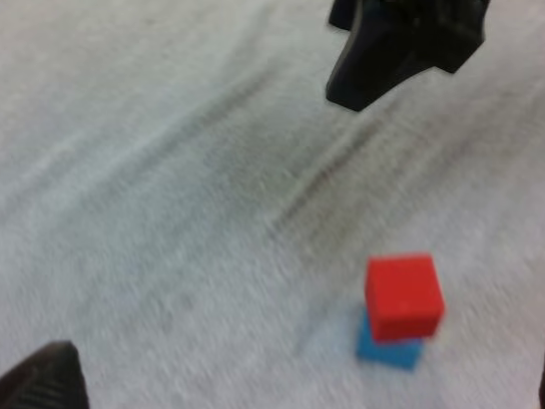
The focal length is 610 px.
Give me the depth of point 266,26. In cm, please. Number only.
55.6
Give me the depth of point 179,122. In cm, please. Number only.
47.7
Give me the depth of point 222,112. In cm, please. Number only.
48.4
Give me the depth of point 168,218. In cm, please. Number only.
41.6
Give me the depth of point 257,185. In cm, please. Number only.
43.3
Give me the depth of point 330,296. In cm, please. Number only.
37.3
